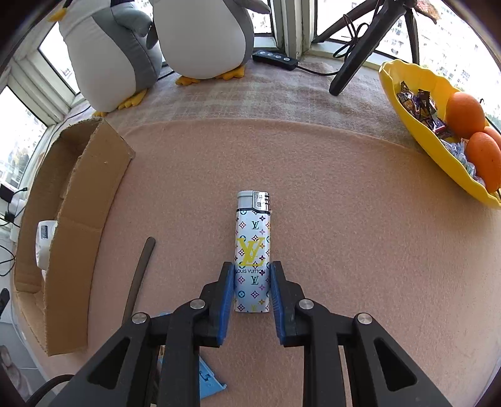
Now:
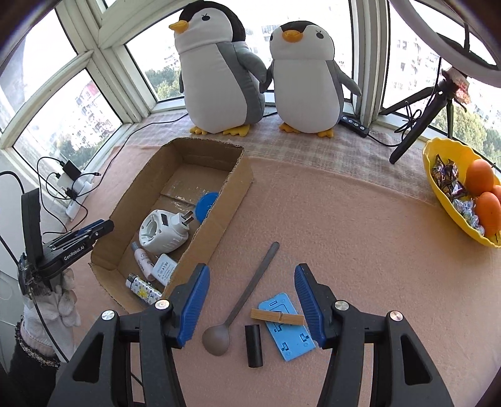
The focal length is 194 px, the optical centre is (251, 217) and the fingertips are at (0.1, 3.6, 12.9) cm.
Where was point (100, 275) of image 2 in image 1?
[24, 300]
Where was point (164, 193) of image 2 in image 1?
[62, 196]
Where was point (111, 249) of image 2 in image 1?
[29, 271]
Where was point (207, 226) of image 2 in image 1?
[62, 234]
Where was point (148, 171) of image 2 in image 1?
[43, 176]
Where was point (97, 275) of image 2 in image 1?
[21, 302]
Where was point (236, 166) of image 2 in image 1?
[87, 146]
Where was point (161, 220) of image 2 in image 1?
[41, 234]
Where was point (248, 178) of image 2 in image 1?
[119, 155]
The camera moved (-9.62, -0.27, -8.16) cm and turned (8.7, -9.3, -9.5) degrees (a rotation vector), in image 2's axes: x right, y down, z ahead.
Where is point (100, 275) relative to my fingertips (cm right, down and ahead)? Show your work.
Match in image 1: (24, 300)
Lens distortion: too large to triangulate
Depth by eye: about 21.3 cm
Right of the camera: about -22.3 cm
Down from the camera: about 8.5 cm
Offset = (right, down, depth) - fingertips = (-22.3, 8.5, 21.3) - (0.1, 3.6, 12.9) = (-22.4, 4.9, 8.4) cm
Between the fingers? no
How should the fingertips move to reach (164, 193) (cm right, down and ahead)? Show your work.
Match in image 1: (62, 196)
Lens distortion: too large to triangulate
Depth by eye: about 31.9 cm
Right of the camera: about -15.4 cm
Down from the camera: about -4.3 cm
Offset = (right, down, depth) - fingertips = (-15.4, -4.3, 31.9) - (0.1, 3.6, 12.9) = (-15.5, -7.9, 19.0) cm
Between the fingers? no
